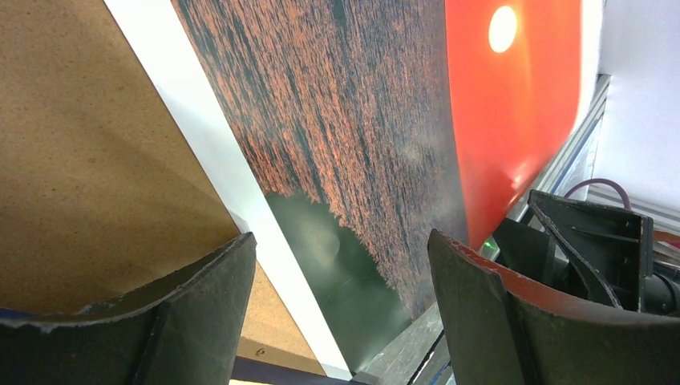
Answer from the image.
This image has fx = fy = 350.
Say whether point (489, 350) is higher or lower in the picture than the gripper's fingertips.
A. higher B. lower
B

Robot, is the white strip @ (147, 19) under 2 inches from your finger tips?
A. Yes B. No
B

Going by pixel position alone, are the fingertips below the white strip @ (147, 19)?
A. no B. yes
B

